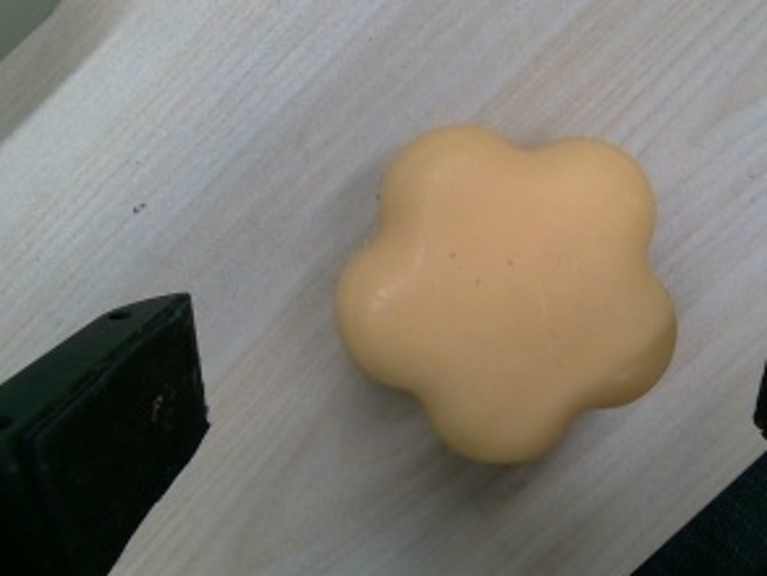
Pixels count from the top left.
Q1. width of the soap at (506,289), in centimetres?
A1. 6.1 centimetres

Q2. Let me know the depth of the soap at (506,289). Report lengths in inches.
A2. 3.9 inches

